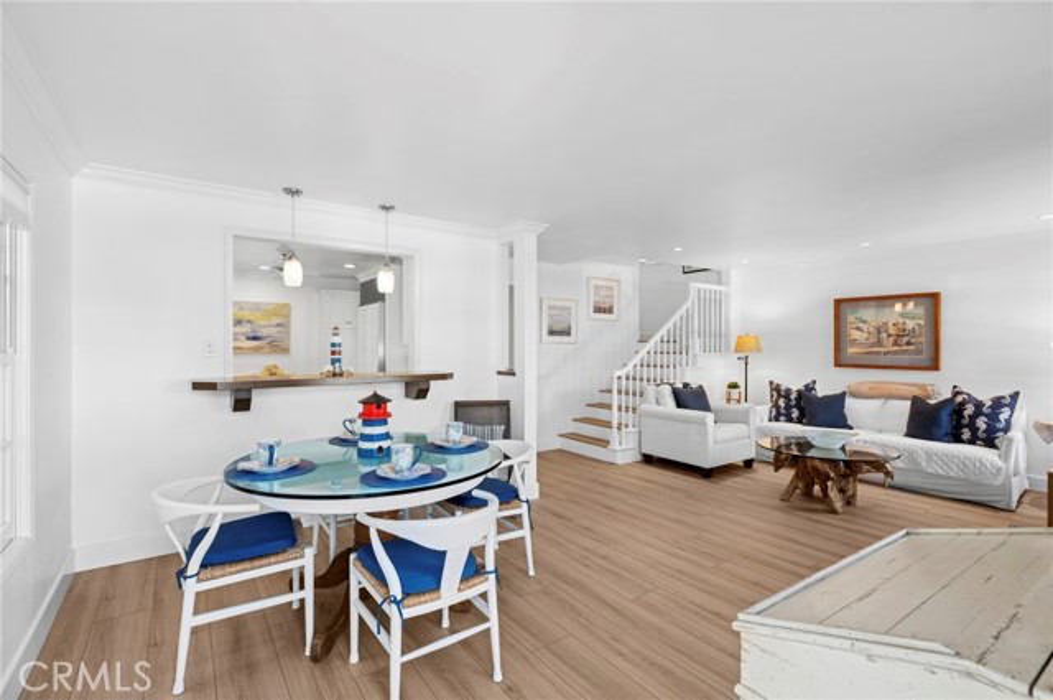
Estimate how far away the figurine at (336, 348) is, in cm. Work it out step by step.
Edge pixels: (335, 325), (337, 376)
Physical span ~ 39.1 cm
Span in pixels = sqrt((337 - 335)**2 + (376 - 325)**2) = 51 px
Focal length ~ 470 px
Depth = focal length * physical span / span in pixels = 470 * 39.1 / 51 = 360.3 cm
